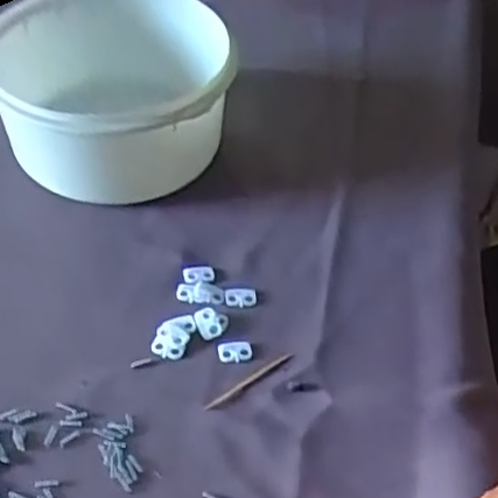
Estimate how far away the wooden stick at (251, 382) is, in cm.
40.9
